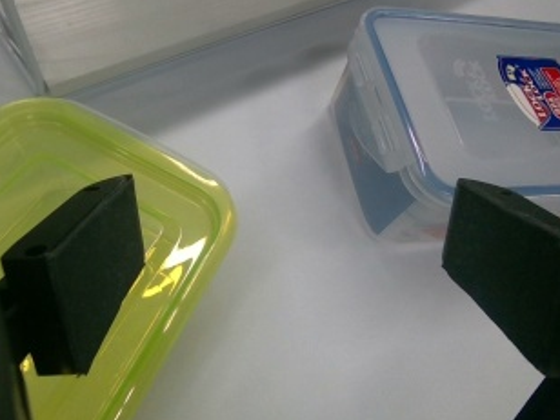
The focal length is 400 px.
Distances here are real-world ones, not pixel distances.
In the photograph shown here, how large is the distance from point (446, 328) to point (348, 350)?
5.9 cm

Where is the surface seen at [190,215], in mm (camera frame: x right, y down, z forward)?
(-36, 2, 158)

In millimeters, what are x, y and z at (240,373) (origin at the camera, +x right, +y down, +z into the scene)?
(-18, 74, 177)

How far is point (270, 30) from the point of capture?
29.1 centimetres

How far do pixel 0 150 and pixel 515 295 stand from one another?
17.7cm

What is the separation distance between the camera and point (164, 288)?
5.66 inches

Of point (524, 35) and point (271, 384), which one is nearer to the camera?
point (271, 384)

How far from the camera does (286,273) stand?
20.6 cm

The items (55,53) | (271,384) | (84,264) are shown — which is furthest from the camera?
(55,53)

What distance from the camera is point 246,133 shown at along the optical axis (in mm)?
242

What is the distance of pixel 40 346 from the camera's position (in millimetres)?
70

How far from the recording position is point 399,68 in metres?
0.202

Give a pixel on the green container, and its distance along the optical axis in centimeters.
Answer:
[15, 171], 15.1 centimeters

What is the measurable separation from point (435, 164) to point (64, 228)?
0.508 ft

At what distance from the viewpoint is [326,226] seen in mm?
225

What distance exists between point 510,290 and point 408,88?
0.138m

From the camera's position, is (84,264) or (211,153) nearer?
(84,264)

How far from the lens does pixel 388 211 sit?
0.210 meters
